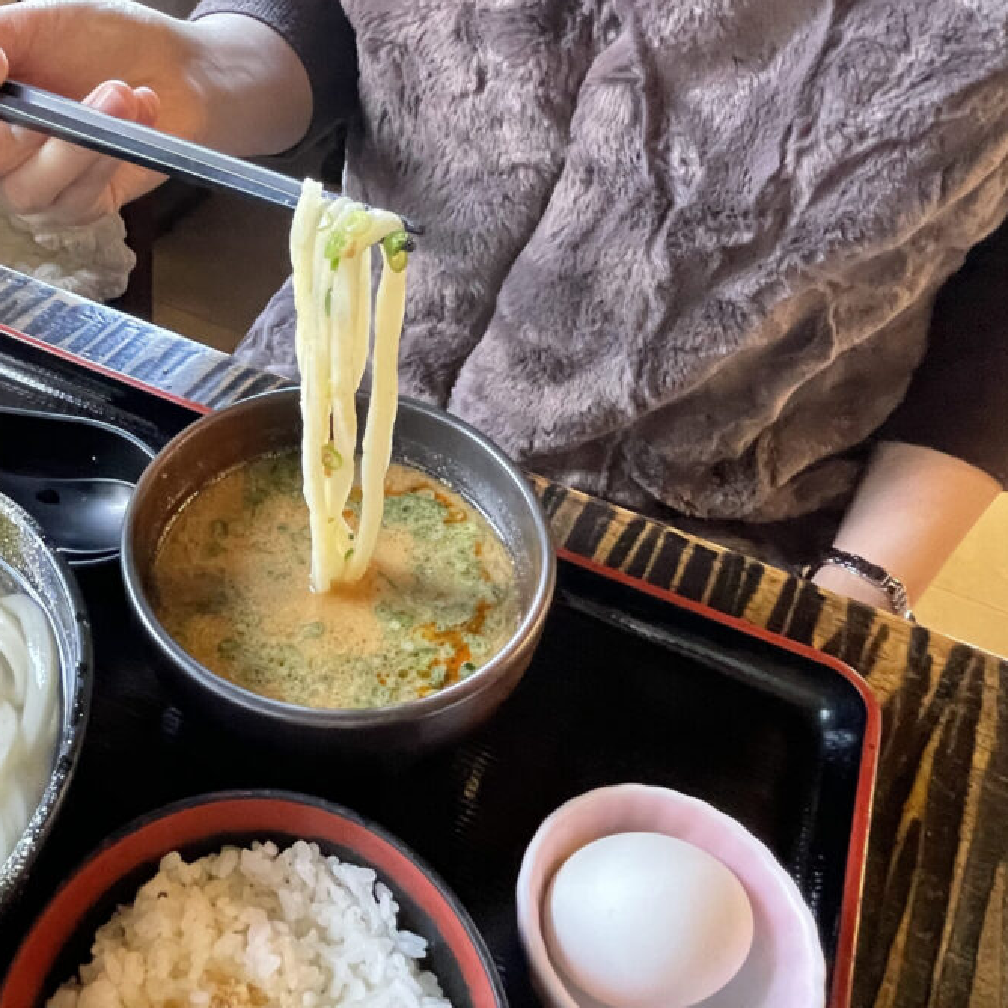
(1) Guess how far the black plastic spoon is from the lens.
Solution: around 17.6 inches
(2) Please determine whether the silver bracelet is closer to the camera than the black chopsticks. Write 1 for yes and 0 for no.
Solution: 0
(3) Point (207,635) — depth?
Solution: around 16.0 inches
